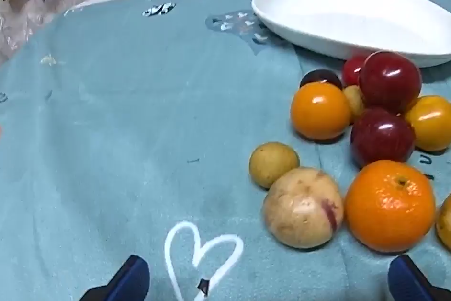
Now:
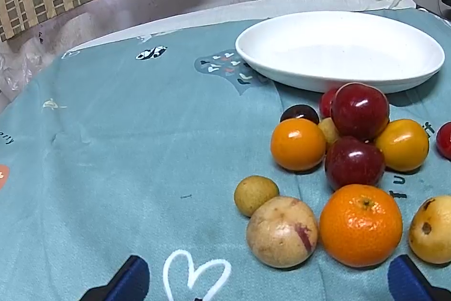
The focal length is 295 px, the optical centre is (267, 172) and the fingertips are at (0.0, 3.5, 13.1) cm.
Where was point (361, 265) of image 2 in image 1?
[389, 250]
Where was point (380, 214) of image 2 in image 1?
[416, 195]
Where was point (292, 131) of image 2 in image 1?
[316, 96]
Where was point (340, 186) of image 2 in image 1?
[368, 160]
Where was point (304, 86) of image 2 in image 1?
[325, 51]
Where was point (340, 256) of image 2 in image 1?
[367, 238]
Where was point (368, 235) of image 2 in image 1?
[404, 218]
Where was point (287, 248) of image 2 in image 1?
[312, 226]
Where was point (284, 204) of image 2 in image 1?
[309, 176]
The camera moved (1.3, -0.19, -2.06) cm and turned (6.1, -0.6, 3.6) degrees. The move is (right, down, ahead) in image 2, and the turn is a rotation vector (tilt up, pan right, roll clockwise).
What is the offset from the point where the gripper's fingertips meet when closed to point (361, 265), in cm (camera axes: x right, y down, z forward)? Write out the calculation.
Same point in image 1: (389, 250)
Lens distortion: too large to triangulate
Depth by eye ≈ 14.3 cm
Right of the camera ≈ 4.9 cm
Down from the camera ≈ 4.8 cm
Offset = (right, down, depth) - fingertips = (4.9, 4.8, 14.3) - (0.0, 3.5, 13.1) = (4.9, 1.3, 1.2) cm
Would closing now pinch that exact spot? maybe
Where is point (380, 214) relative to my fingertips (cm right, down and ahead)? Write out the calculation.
Same point in image 1: (416, 195)
Lens distortion: too large to triangulate
Depth by eye ≈ 13.8 cm
Right of the camera ≈ 5.6 cm
Down from the camera ≈ 2.0 cm
Offset = (right, down, depth) - fingertips = (5.6, 2.0, 13.8) - (0.0, 3.5, 13.1) = (5.6, -1.5, 0.7) cm
Would closing now pinch that exact spot? no
